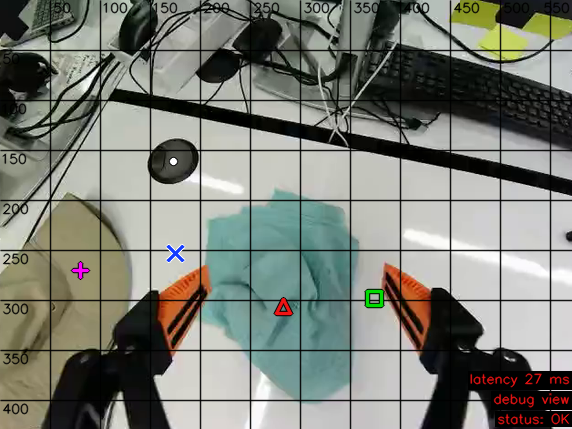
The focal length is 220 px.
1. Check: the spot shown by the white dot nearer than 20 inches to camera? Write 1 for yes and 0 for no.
1
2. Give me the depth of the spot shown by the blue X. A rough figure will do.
13 inches
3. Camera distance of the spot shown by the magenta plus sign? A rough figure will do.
12 inches
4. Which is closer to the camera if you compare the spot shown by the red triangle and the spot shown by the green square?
the spot shown by the red triangle
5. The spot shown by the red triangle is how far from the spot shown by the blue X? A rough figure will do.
8 inches
